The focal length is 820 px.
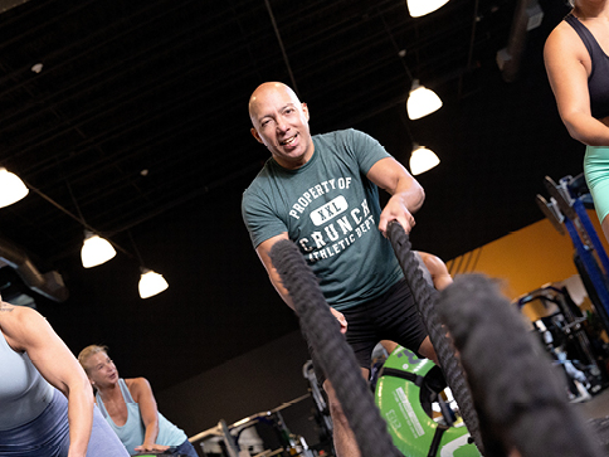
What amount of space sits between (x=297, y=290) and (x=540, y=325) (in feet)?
26.4

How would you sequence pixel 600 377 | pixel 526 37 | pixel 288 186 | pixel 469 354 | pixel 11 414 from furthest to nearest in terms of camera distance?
pixel 526 37, pixel 600 377, pixel 288 186, pixel 11 414, pixel 469 354

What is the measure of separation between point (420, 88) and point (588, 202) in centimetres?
256

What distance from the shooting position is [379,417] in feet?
3.54

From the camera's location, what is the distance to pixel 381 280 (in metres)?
2.86

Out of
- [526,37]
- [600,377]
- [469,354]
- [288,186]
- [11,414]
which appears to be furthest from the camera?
[526,37]

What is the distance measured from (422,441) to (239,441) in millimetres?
9624

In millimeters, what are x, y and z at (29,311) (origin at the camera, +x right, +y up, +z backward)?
(-858, -259, -2556)

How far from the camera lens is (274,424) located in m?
10.5

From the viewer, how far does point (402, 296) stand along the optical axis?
2.88 meters

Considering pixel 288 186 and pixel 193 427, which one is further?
pixel 193 427

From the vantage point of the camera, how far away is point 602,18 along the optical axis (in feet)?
9.16

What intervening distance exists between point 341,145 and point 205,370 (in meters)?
11.7

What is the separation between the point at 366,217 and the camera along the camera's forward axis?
2888 millimetres

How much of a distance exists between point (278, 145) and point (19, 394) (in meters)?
1.17

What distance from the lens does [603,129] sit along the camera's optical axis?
8.23ft

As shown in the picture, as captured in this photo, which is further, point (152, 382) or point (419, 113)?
point (152, 382)

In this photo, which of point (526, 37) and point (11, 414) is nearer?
point (11, 414)

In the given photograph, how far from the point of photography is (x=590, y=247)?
884 cm

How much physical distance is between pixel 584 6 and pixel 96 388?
3602 mm

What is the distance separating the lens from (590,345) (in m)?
10.2

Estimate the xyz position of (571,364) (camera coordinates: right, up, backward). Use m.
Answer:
(2.94, -1.49, -9.00)

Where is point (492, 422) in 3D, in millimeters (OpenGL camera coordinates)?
(150, -154, -650)
